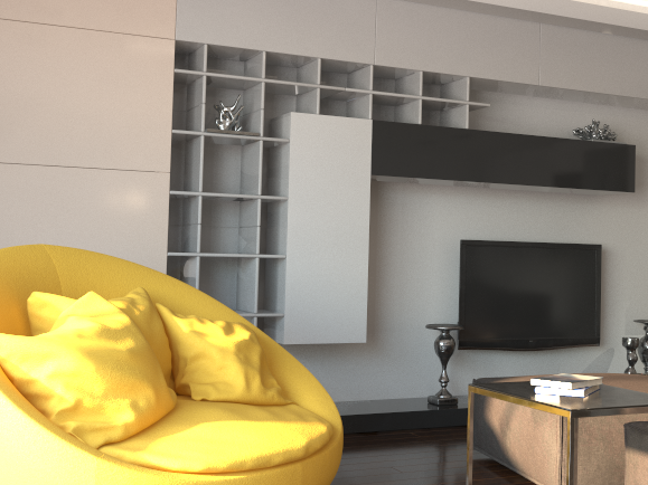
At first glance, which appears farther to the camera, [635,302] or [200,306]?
[635,302]

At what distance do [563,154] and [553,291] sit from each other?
922 millimetres

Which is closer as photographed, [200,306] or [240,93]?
[200,306]

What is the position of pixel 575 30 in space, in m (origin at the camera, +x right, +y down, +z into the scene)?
(1.62, -1.37, 6.18)

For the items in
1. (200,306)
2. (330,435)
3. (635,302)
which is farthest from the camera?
(635,302)

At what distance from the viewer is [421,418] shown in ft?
18.6

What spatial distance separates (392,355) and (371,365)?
15 centimetres

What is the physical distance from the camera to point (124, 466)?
283 centimetres

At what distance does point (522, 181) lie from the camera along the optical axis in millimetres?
6028

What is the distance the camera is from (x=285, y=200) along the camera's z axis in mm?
5518

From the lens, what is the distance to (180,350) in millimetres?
3733

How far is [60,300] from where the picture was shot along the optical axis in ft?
11.4

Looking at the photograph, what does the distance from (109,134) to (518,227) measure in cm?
275

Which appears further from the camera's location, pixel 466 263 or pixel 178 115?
pixel 466 263

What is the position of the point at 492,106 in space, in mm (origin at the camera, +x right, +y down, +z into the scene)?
(1112, -898, 6397)

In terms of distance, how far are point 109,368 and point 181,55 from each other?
9.57 ft

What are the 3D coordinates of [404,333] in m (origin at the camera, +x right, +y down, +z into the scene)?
(0.50, 0.57, 6.16)

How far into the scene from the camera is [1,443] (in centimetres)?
285

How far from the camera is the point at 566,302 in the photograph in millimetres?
6437

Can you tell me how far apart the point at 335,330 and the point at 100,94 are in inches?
69.7

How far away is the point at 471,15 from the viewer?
5906mm

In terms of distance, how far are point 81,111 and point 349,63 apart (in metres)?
1.51

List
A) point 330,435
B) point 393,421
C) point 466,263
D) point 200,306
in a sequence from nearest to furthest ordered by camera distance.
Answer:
point 330,435
point 200,306
point 393,421
point 466,263
